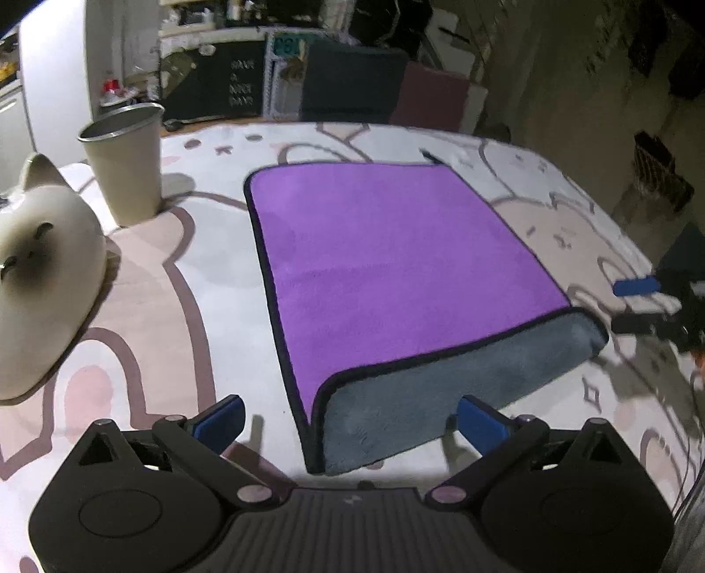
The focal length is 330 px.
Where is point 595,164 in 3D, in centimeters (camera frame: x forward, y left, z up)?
(185.3, -194.0, 126.4)

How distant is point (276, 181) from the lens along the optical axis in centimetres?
32.9

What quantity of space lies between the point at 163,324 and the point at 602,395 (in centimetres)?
37.8

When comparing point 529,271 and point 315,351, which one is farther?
point 529,271

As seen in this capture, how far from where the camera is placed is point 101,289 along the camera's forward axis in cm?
21.3

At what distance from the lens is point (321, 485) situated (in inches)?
6.52

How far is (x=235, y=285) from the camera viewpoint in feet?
0.79

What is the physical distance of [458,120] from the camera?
1865 millimetres

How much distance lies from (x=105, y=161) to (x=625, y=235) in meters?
0.84

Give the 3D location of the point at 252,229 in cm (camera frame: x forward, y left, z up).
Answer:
(28.1, 9.0, 8.4)

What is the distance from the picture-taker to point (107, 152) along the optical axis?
7.32 inches

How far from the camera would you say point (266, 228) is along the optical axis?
277 millimetres

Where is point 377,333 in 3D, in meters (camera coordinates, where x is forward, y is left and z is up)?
(0.230, -0.018, -0.007)

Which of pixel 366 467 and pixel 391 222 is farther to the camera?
pixel 391 222

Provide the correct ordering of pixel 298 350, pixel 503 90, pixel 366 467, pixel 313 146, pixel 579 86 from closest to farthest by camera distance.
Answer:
pixel 366 467 → pixel 298 350 → pixel 313 146 → pixel 579 86 → pixel 503 90

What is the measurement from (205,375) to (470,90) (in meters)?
2.52

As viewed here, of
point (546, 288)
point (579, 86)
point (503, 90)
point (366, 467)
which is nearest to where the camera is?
point (366, 467)

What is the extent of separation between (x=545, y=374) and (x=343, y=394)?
6.47 inches

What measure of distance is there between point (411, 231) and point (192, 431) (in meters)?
0.28

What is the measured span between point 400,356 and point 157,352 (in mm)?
166

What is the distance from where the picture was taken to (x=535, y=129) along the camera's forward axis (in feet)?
7.41

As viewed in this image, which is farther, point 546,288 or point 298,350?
point 546,288

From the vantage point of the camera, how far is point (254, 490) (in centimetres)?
6.2
